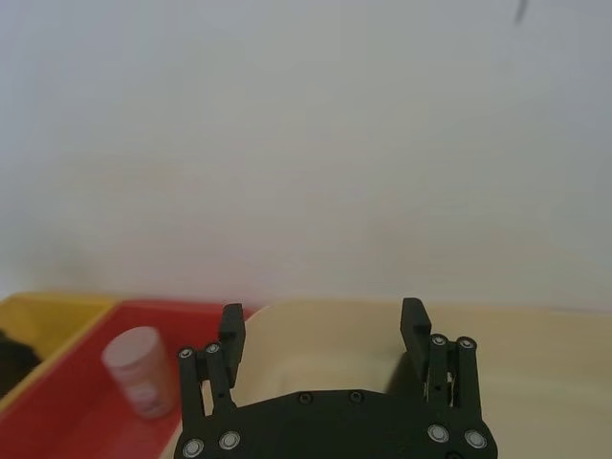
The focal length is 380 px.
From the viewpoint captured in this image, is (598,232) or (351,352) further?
(351,352)

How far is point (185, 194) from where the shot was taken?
14.68 inches

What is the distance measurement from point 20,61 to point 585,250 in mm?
511

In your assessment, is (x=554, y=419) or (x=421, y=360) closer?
(x=421, y=360)

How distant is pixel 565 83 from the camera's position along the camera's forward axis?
0.23 meters

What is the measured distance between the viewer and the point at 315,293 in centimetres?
38.9

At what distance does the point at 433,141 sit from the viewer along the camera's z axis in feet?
0.89

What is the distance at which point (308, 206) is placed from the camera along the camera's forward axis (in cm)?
33.6

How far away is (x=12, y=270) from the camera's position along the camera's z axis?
0.52 m

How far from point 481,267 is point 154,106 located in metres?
0.31

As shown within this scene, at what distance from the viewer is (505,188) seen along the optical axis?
27.3cm

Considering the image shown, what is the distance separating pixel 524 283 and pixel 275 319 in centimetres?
23.2

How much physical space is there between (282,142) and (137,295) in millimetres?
297

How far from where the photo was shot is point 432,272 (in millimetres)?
331

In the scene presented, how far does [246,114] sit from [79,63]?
0.16 meters

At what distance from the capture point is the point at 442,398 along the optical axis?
12.9cm

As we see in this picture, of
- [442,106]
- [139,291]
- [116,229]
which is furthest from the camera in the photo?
[139,291]

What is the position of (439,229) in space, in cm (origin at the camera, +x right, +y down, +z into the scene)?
(10.8, 0.0, 30.7)

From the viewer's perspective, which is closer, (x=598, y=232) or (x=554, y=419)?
(x=598, y=232)

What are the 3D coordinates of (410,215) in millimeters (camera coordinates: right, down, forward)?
(84, -12, 308)

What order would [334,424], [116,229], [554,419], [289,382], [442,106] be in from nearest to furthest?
[334,424]
[442,106]
[554,419]
[289,382]
[116,229]

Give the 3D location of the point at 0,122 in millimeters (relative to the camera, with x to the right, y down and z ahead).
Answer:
(-321, -112, 389)

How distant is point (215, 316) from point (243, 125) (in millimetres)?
206
